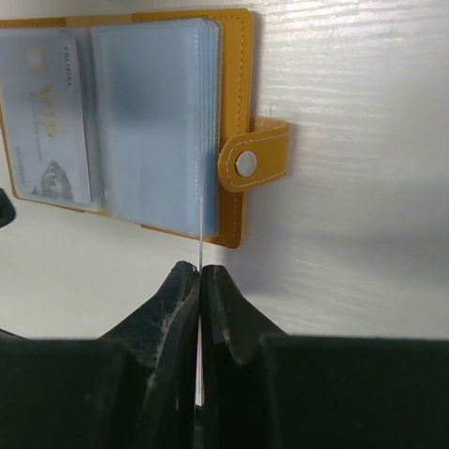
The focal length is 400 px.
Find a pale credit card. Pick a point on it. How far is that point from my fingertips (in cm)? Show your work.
Where the fingertips would meet: pixel (200, 272), depth ≈ 14.9 cm
Pale credit card: pixel (36, 53), depth ≈ 20.6 cm
Forward = object depth - fingertip depth = 20.6 - 14.9 = 5.7 cm
Right of the fingertips ≈ -8.6 cm
Down from the fingertips ≈ -10.5 cm
Total distance = sqrt(forward^2 + right^2 + down^2) = sqrt(5.7^2 + (-8.6)^2 + (-10.5)^2) = 14.7 cm
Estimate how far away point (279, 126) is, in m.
0.169
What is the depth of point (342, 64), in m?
0.155
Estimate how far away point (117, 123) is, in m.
0.197
